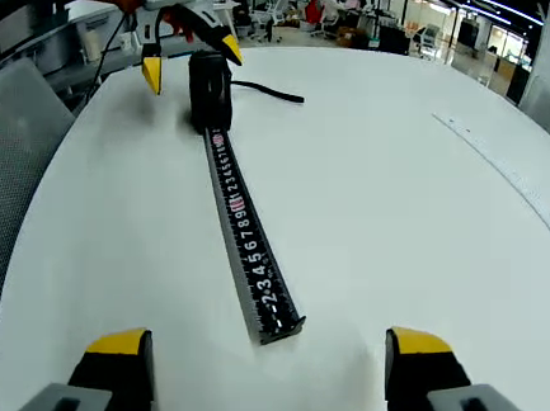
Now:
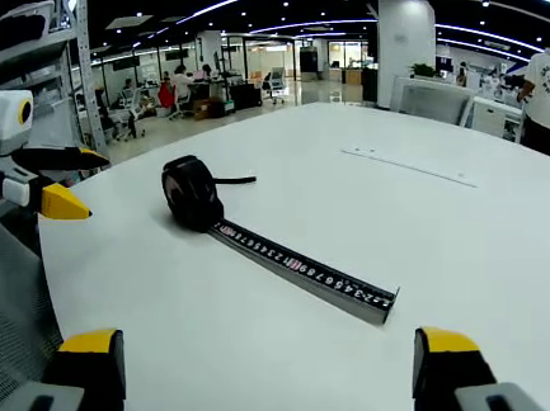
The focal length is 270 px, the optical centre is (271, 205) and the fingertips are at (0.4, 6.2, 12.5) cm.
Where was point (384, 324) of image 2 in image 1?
[262, 345]
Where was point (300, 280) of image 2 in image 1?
[225, 225]
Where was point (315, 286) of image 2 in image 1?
[232, 241]
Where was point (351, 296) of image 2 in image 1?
[251, 281]
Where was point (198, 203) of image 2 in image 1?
[208, 100]
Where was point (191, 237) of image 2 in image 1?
[187, 134]
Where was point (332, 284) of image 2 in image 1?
[248, 252]
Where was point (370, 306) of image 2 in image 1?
[256, 312]
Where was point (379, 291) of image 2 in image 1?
[287, 299]
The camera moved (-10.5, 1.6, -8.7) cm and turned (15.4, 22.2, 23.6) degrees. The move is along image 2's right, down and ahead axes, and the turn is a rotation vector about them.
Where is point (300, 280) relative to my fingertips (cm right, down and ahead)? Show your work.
Match in image 1: (225, 225)
Lens distortion: small
Without the rotation = (225, 225) rotated by (-15.4, -22.2, -23.6) degrees = (130, 356)
Disparity in x = 130 - 300 = -170 px
Pixels from centre = 130 - 271 = -141 px
Depth = (focal length · move right - pixels from centre · move ahead) / disparity = (270 · (-10.5) - (-141) · (-8.7)) / (-170) = (-2835 - 1226.7) / (-170) = -4061.7 / (-170) = 23.9 cm
Right of the camera ≈ 2.7 cm
Down from the camera ≈ 6.9 cm
From the fingertips = (right, down, depth) - fingertips = (2.7, 6.9, 23.9) - (0.4, 6.2, 12.5) = (2.3, 0.7, 11.4) cm
Between the fingers? no
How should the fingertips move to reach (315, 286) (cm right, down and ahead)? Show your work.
Match in image 1: (232, 241)
Lens distortion: small
Without the rotation = (232, 241) rotated by (-15.4, -22.2, -23.6) degrees = (147, 370)
Disparity in x = 147 - 315 = -168 px
Pixels from centre = 147 - 271 = -124 px
Depth = (focal length · move right - pixels from centre · move ahead) / disparity = (270 · (-10.5) - (-124) · (-8.7)) / (-168) = (-2835 - 1078.8) / (-168) = -3913.8 / (-168) = 23.3 cm
Right of the camera ≈ 4.0 cm
Down from the camera ≈ 7.2 cm
From the fingertips = (right, down, depth) - fingertips = (4.0, 7.2, 23.3) - (0.4, 6.2, 12.5) = (3.6, 1.0, 10.8) cm
Between the fingers? no
